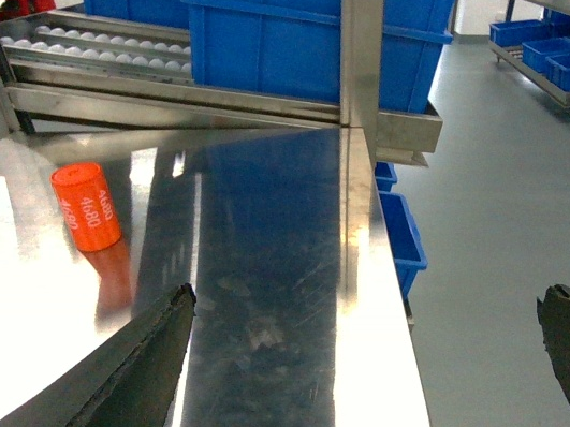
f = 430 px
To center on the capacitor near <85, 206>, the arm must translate left.
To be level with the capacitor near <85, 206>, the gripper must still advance 28.4 centimeters.
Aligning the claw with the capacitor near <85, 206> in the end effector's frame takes 25.0 centimeters to the left and 14.8 centimeters down.
